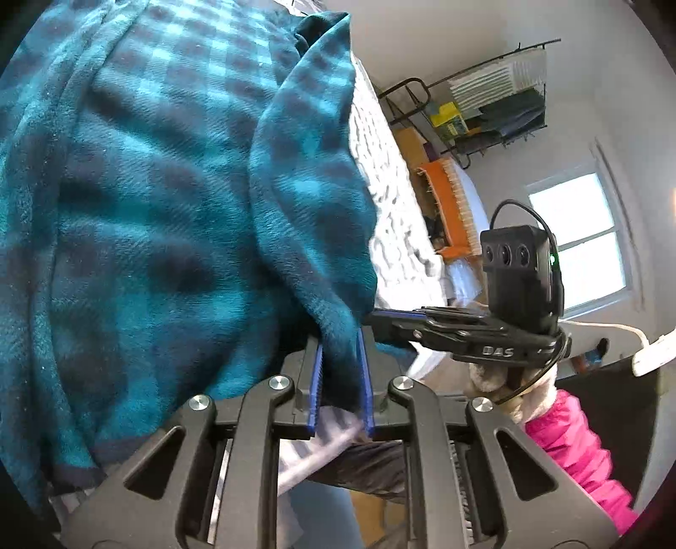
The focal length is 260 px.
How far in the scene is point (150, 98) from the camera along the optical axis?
99 millimetres

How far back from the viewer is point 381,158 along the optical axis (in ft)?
1.256

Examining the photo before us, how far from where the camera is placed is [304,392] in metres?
0.080

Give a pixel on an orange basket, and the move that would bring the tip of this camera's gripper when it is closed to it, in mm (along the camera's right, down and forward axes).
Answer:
(448, 203), offset (749, -477, 1479)

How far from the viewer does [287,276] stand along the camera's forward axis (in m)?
0.126

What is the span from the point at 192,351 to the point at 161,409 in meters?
0.036

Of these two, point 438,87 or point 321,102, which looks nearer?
point 321,102

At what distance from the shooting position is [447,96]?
164.3 cm

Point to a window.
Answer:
(587, 241)

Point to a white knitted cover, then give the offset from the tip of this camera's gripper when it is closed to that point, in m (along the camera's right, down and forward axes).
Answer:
[393,190], offset (0.084, -0.153, 0.245)

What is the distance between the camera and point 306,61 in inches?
7.54

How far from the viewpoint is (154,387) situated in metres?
0.088

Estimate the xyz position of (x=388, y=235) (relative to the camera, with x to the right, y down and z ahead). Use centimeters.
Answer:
(6.4, -4.2, 32.4)

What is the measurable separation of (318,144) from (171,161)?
109 millimetres

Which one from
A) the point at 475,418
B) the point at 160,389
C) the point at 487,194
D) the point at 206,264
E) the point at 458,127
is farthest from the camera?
the point at 487,194

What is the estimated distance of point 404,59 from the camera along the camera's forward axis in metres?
1.402

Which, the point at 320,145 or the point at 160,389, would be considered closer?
the point at 160,389

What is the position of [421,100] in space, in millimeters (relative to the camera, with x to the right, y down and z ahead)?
(656, -1335, 1659)

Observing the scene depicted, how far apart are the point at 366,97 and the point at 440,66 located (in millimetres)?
1744

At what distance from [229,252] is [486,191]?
10.493ft
